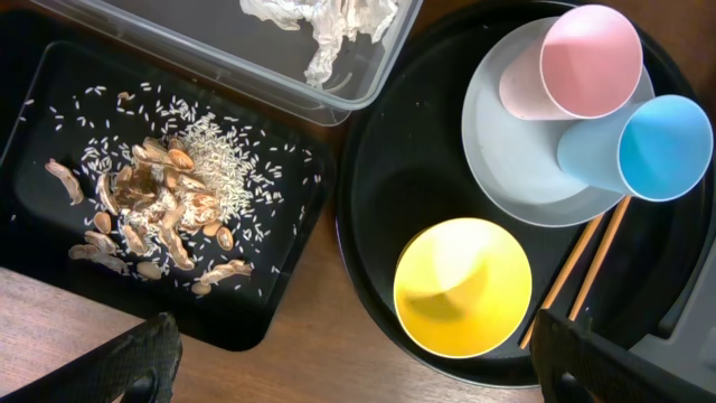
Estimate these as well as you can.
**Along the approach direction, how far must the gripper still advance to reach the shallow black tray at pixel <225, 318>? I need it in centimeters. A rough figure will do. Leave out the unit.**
18

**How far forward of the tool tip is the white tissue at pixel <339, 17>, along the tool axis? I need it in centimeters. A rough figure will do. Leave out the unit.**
26

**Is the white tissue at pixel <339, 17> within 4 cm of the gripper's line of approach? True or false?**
False

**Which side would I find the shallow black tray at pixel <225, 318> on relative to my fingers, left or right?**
left

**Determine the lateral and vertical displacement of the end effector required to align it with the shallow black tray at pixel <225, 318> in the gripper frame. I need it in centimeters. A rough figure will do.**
12 left, then 17 down

